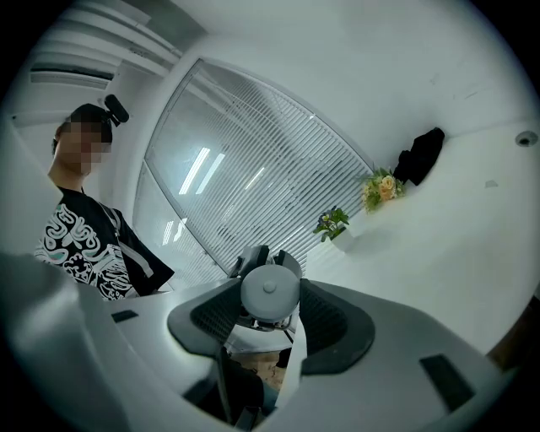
Distance of the point at (233,245) from the lens? Round it. Say it as you would aloud. thirty-two inches
depth check: the point at (332,199) beyond the round grey tape measure located at (270,291)? yep
I want to know how far the point at (233,245) is from the round grey tape measure located at (270,291). Round it. Say it as you would aloud. thirty inches
Work out how far the point at (218,198) is from the camera's viewpoint. Round it. Say it as you would aloud. thirty inches
Camera-to-point at (337,105) range? Round it. Say it as you would aloud. seventeen inches
